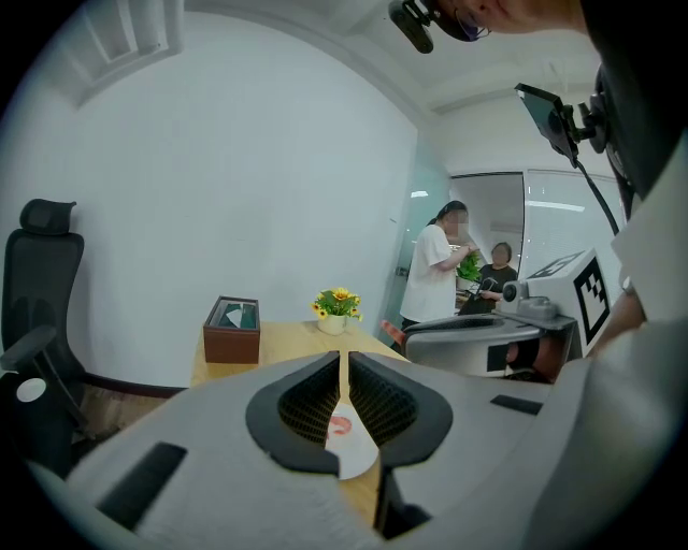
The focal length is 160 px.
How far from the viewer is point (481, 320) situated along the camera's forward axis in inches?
4.95

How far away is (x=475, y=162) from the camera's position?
1.410 meters

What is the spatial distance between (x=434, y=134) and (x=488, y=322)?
286.1 cm

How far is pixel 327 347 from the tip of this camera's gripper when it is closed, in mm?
445

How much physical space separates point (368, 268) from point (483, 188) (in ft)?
6.332

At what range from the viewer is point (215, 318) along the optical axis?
1.130 ft

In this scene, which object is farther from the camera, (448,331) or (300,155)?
(300,155)

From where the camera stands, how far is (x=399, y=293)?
54.77 inches

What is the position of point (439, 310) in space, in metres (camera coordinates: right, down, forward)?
(0.638, 0.255, 0.990)

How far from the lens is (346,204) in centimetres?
100.4

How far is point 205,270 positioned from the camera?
0.634 metres

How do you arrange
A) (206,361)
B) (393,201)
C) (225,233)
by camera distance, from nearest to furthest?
(206,361) → (225,233) → (393,201)

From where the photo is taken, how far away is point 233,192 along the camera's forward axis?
0.637 m

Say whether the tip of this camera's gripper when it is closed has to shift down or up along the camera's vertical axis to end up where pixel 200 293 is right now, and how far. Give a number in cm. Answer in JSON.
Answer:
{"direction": "down", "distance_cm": 4.6}

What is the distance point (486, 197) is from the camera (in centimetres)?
164.1

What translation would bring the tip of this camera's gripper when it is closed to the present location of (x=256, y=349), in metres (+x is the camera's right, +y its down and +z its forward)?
(-0.217, 0.129, 0.228)

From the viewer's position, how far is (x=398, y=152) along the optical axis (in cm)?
116.2

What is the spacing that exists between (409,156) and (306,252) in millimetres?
1292

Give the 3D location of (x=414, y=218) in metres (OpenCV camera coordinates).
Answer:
(0.650, -0.511, 1.399)

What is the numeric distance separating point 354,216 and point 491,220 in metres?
2.411

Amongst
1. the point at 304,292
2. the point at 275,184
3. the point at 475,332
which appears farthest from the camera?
the point at 304,292

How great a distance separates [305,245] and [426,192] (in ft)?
4.366

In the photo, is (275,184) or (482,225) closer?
(275,184)

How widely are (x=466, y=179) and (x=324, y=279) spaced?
212.7 cm

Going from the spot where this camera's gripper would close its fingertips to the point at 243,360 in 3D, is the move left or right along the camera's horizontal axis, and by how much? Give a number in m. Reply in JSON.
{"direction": "left", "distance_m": 0.249}

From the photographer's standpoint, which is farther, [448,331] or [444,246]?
[444,246]

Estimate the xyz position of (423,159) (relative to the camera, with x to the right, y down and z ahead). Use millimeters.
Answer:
(773, -1124, 1314)
